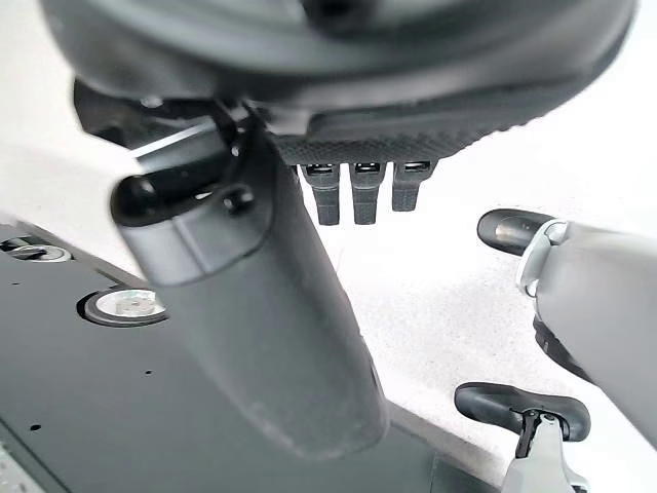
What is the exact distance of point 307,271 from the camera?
0.214 ft

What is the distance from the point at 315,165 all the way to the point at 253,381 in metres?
0.088

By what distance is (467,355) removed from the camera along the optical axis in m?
0.523

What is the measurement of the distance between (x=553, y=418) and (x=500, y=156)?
41.1cm

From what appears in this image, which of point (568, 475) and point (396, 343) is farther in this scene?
point (396, 343)

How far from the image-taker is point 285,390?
0.068 metres

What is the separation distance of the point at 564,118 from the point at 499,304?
28.8cm

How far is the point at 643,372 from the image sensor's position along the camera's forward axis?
133mm

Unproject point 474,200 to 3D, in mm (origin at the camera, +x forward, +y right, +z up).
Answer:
(495, 239, 90)

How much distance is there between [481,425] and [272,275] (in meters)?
0.614

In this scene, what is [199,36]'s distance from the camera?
0.134 ft

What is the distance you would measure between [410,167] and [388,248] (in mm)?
414

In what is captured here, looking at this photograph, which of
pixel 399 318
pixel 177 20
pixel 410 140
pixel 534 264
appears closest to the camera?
pixel 177 20

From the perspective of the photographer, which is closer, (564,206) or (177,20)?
(177,20)

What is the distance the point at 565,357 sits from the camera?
0.215 metres

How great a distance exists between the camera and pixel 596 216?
1.450 ft

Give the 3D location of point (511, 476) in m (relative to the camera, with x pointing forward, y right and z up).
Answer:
(0.384, 0.233, -0.276)

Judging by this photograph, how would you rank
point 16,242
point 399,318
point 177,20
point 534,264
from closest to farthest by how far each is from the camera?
point 177,20 < point 534,264 < point 399,318 < point 16,242

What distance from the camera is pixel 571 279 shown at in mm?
199

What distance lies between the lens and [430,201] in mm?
519

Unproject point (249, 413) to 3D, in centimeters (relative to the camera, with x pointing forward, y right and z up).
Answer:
(7.3, -1.8, -3.7)

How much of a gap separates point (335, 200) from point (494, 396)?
0.513m

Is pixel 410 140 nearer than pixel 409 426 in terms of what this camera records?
Yes
